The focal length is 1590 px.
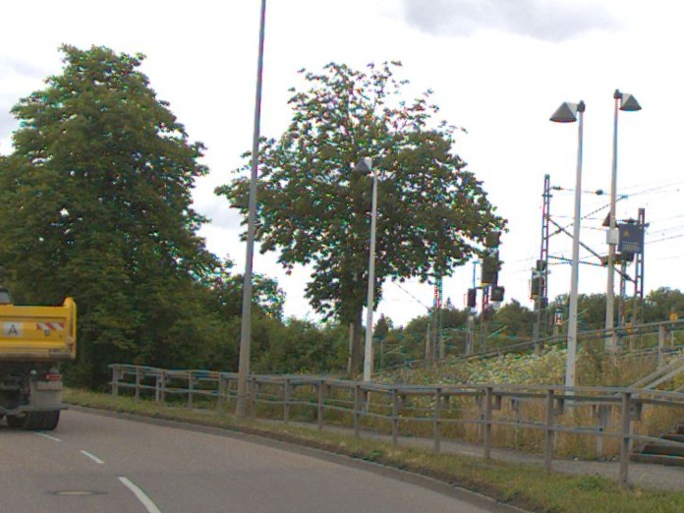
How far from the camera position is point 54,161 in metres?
54.0

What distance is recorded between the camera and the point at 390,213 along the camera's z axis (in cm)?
4274

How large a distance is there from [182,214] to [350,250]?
1626 cm

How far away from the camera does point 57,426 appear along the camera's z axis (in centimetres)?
3425

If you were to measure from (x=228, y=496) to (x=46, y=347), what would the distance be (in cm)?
1484

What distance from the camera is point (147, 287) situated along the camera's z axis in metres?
54.4

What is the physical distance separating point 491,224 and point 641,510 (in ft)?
91.2

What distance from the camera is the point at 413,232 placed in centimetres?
4206

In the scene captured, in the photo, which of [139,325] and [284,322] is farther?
[284,322]

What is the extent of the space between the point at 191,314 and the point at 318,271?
12098 mm

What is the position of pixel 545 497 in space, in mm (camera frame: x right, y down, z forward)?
(2103, 2372, 16217)

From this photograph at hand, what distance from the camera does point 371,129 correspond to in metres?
41.6

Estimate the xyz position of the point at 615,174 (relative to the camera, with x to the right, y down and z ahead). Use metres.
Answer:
(6.03, -1.75, 34.85)

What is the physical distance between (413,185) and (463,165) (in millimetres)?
1498

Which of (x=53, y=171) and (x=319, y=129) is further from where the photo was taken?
(x=53, y=171)

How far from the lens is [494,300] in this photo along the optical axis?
199 feet

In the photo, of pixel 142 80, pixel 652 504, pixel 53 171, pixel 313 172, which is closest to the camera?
pixel 652 504

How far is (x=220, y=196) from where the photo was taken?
142 ft

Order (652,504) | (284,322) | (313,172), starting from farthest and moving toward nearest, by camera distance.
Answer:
(284,322), (313,172), (652,504)

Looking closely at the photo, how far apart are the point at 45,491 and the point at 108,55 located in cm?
3801

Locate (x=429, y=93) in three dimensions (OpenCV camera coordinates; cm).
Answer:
(245, -430, 4445)

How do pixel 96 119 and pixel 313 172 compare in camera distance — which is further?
pixel 96 119

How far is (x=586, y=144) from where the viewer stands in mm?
28330
